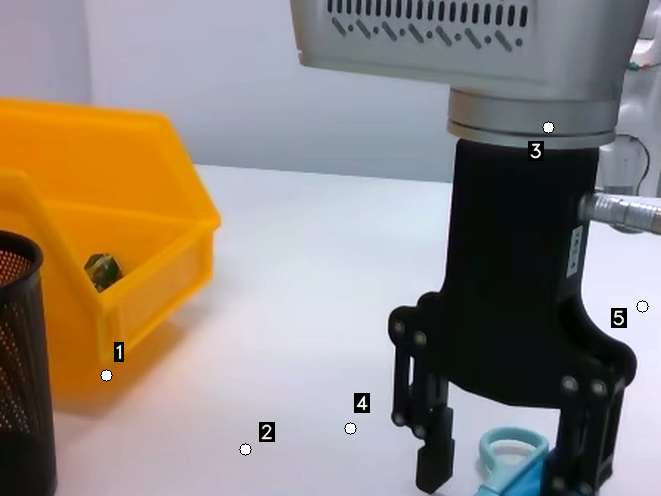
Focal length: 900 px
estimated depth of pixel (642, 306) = 0.584 meters
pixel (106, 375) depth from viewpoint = 0.470 meters
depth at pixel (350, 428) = 0.431 meters
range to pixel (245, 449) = 0.411 meters
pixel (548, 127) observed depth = 0.270 meters
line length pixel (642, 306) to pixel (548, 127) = 0.349 meters
